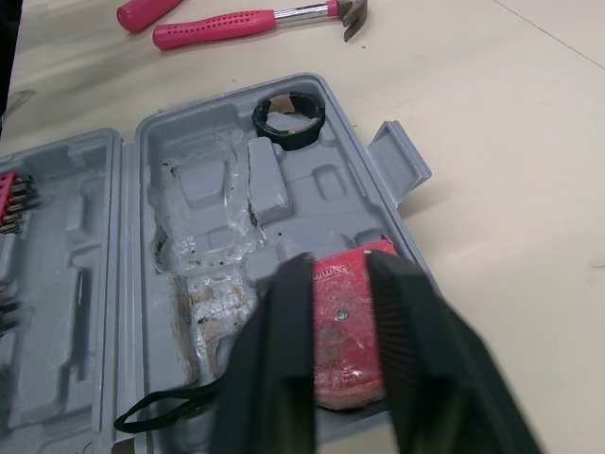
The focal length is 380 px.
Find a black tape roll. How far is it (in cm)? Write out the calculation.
Position in the image: (288, 103)
Edges: (257, 132), (325, 110)
Apparent span = sqrt((325 - 257)^2 + (132 - 110)^2) = 71 px
Physical span ≈ 4.3 cm
Depth = focal length * physical span / apparent span = 380 * 4.3 / 71 = 23.0 cm
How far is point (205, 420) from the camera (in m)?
0.139
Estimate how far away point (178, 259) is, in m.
0.186
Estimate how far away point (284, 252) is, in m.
0.175
